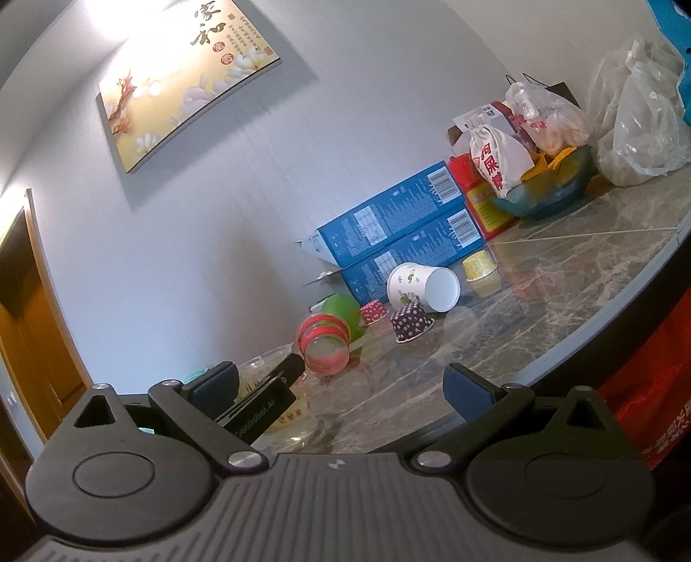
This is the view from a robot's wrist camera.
| the purple dotted cup camera range (m) | 0.347 |
| camera depth of the red dotted cup (m) | 0.548 |
| yellow cup position in the image | [479, 265] |
| the surface at [298, 446] distance to camera (m) | 0.238 |
